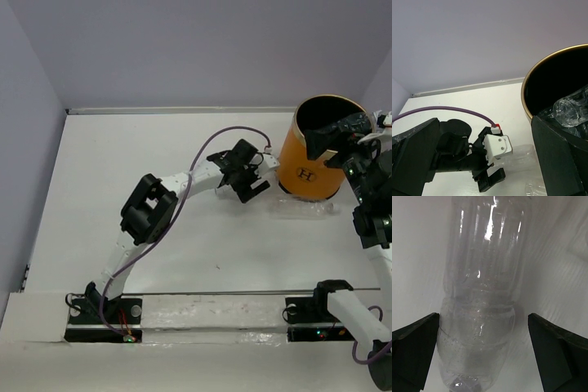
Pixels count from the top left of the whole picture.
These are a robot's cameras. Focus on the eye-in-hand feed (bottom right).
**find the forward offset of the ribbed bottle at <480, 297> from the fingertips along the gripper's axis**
15 millimetres.

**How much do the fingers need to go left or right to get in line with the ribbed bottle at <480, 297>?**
Left 3 millimetres.

